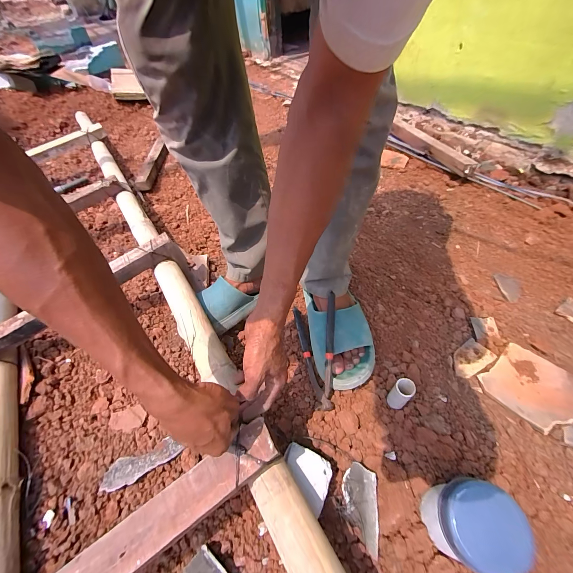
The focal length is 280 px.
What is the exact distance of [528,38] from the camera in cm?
86.3

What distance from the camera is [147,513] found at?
33.8 cm

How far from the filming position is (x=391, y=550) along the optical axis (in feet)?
1.33

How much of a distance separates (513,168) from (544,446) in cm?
94.8

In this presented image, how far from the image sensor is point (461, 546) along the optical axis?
323mm

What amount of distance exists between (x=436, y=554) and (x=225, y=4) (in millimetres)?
845

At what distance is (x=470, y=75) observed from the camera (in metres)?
1.02

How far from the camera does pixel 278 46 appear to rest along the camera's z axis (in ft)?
6.16

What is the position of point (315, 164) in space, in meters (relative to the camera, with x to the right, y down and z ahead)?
(0.029, -0.123, 0.280)

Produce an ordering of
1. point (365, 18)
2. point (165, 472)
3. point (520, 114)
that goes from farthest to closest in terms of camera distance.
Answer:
point (520, 114) > point (165, 472) > point (365, 18)

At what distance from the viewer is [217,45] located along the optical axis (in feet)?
1.35

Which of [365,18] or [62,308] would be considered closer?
[365,18]

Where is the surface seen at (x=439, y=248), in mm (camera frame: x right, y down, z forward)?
(434, -108, 795)

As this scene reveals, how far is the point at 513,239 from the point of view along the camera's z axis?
775 millimetres

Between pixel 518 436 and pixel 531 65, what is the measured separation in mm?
1109

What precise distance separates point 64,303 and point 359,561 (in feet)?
1.67

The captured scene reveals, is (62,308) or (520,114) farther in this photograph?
(520,114)

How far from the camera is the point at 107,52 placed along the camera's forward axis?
6.165 ft

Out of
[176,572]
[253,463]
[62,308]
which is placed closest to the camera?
[62,308]

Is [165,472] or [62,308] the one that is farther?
[165,472]

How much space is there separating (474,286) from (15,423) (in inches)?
40.14

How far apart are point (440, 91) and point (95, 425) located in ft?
5.05

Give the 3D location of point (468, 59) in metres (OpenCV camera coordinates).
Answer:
(0.650, -0.812, 0.997)
